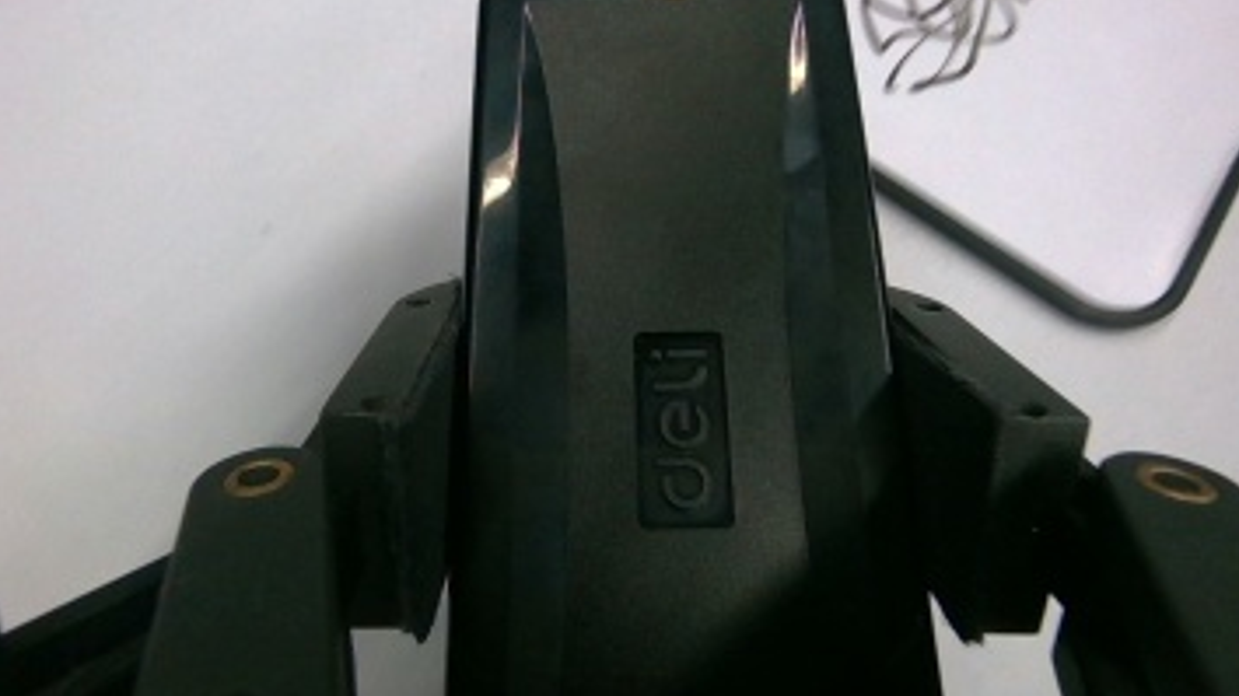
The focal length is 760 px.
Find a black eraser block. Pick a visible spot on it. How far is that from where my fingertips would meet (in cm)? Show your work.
Where the fingertips would meet: at (663, 341), depth ≈ 11.4 cm
Black eraser block: at (670, 344), depth ≈ 7.9 cm
Forward = object depth - fingertip depth = 7.9 - 11.4 = -3.5 cm
Right of the fingertips ≈ -0.2 cm
Down from the fingertips ≈ -0.2 cm
Distance = √(forward² + right² + down²) = √((-3.5)² + (-0.2)² + (-0.2)²) = 3.5 cm
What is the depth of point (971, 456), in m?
0.066
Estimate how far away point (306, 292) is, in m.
0.159
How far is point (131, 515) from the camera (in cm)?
14.0
